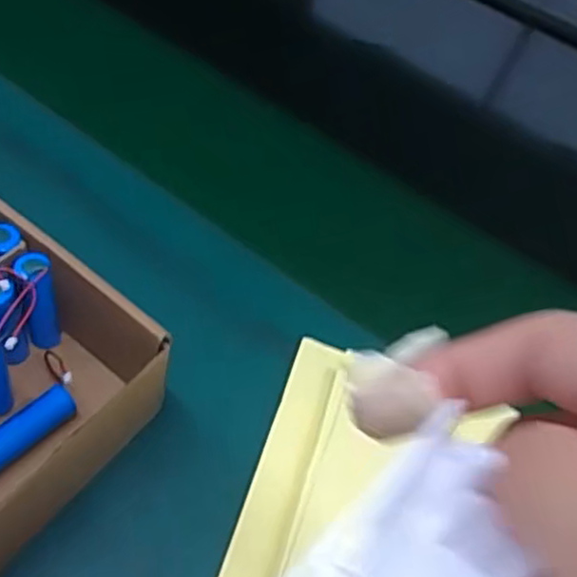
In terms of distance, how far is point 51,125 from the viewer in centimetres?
48.1

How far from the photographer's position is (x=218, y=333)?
40.0 cm

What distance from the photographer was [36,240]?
1.090 ft

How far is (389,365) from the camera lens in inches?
6.43

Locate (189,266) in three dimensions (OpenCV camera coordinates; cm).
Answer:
(-6.4, -1.3, 42.3)

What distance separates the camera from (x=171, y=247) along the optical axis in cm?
42.9

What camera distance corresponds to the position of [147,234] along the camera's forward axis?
433 mm

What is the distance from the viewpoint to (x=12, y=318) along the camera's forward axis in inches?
12.00

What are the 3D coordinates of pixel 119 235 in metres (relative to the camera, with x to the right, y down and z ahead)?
(-0.111, -0.034, 0.432)

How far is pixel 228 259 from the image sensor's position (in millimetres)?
426

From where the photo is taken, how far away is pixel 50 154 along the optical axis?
18.31 inches
